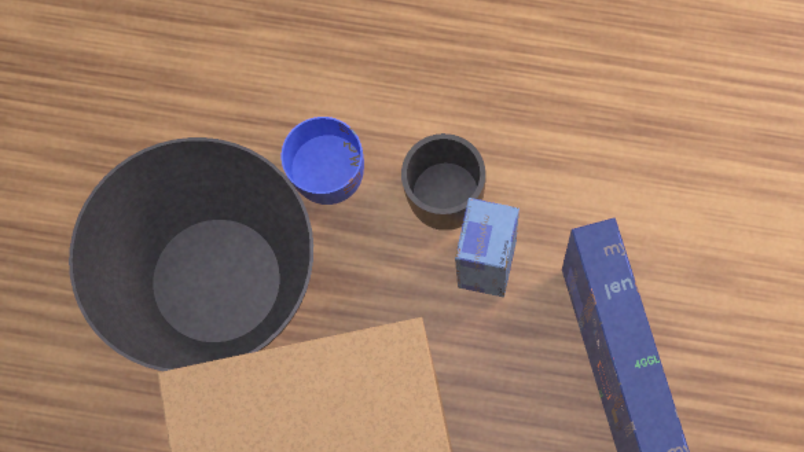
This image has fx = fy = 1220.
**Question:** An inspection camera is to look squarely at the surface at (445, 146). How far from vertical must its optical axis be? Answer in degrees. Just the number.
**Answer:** 88

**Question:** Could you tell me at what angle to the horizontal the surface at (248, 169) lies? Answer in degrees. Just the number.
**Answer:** 70

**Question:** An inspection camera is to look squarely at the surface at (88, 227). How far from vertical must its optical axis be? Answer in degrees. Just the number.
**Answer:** 76

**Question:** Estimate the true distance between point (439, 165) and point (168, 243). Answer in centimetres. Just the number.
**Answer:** 17

